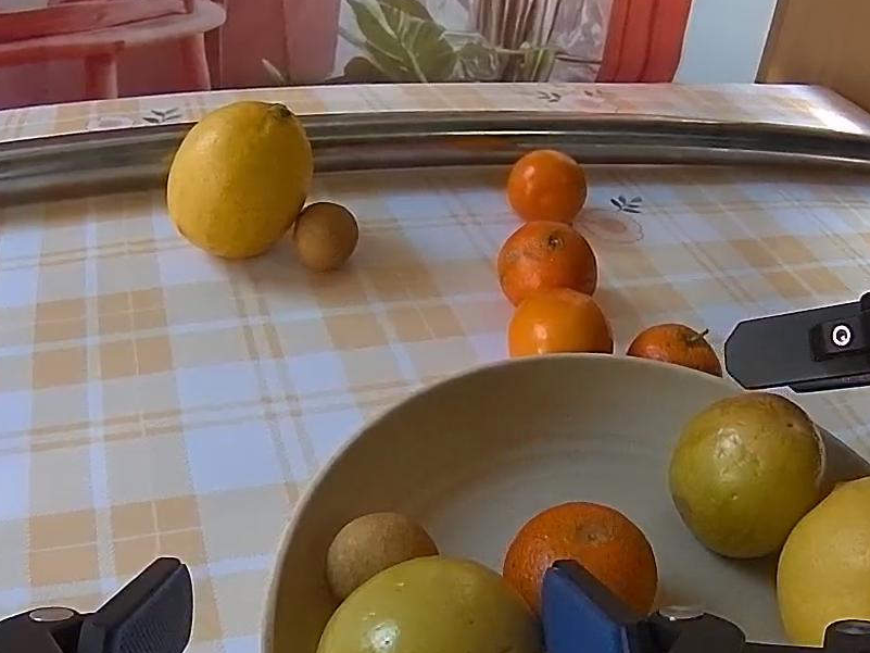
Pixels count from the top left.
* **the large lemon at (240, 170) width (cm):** 5.2
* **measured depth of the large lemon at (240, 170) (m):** 0.285
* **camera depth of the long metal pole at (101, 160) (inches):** 13.5
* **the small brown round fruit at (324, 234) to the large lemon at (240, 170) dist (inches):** 1.7
